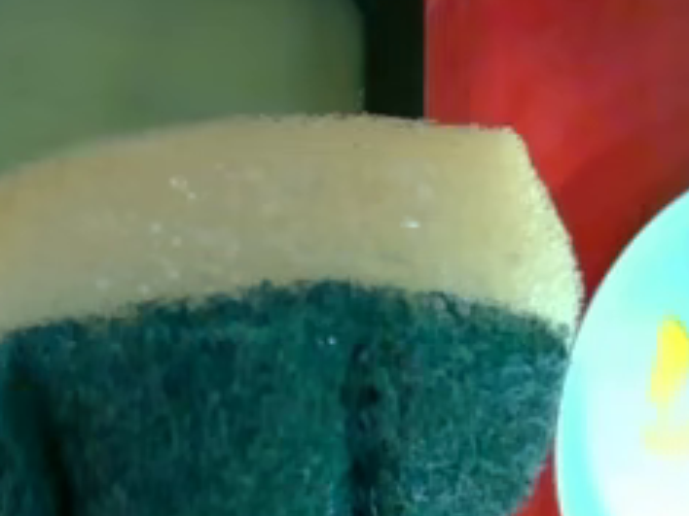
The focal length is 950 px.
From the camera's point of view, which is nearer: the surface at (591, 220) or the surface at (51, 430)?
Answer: surface at (51, 430)
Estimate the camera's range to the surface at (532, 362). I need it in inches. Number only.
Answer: 2.5
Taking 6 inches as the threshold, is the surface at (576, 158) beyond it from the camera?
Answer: Yes.
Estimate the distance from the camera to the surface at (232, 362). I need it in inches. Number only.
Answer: 2.4
